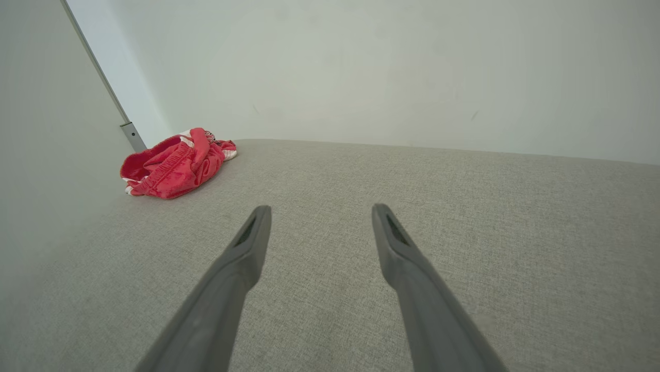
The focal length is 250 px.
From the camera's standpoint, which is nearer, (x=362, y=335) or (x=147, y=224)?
(x=362, y=335)

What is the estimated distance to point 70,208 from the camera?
85.1 centimetres

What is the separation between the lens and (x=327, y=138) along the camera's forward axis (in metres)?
0.672

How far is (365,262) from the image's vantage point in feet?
0.650

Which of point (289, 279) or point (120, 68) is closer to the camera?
point (289, 279)

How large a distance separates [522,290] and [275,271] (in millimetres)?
175

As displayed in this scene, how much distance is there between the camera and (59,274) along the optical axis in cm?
27.7

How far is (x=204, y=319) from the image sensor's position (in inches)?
2.34

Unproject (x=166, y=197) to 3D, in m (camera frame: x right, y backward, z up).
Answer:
(-0.227, -0.349, -0.018)

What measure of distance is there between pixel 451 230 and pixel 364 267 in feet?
0.264

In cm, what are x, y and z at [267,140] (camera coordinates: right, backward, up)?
(-13.2, -54.8, 9.7)

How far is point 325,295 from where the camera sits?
0.594 feet

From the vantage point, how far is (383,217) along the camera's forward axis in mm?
98

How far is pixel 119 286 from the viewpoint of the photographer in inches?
9.34

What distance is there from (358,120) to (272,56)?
0.274 m

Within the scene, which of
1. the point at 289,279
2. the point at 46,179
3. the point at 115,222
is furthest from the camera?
the point at 46,179

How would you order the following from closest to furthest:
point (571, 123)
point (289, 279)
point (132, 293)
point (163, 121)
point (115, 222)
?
point (289, 279) → point (132, 293) → point (115, 222) → point (571, 123) → point (163, 121)

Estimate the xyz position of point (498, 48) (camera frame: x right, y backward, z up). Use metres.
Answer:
(0.280, -0.404, 0.224)

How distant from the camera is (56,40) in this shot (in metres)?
0.760

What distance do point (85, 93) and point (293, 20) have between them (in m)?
0.824

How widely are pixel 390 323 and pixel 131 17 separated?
1.182 m

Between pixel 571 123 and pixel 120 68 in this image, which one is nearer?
pixel 571 123

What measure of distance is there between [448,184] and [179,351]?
27.3 cm
